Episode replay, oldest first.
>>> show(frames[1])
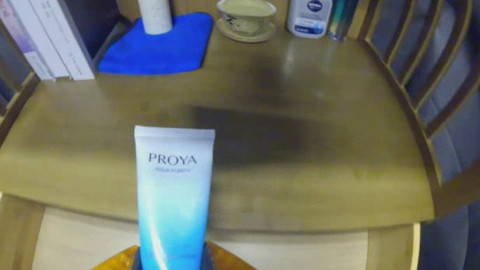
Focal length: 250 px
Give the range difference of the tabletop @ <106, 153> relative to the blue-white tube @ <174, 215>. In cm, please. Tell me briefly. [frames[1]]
Around 10.8 cm, I think.
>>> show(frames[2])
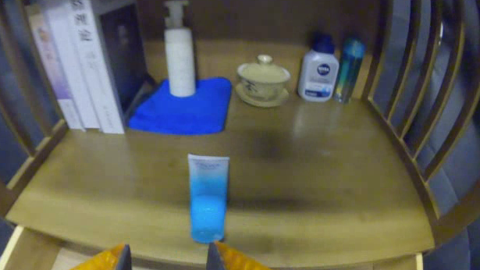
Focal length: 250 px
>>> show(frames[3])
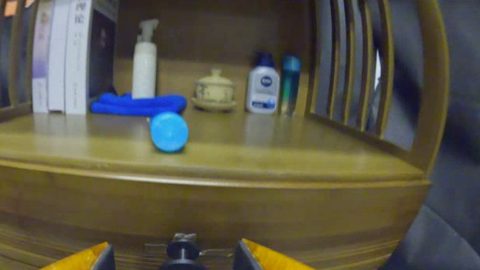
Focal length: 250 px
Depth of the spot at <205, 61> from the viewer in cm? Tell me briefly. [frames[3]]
58.1 cm, roughly.
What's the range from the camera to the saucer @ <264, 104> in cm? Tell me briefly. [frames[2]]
39.7 cm or so.
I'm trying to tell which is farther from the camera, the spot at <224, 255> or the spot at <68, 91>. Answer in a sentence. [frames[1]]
The spot at <68, 91> is deeper.
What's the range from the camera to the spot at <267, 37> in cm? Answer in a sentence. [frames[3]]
It's 59.5 cm away.
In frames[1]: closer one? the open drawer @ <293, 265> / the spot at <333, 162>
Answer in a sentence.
The spot at <333, 162> is closest.
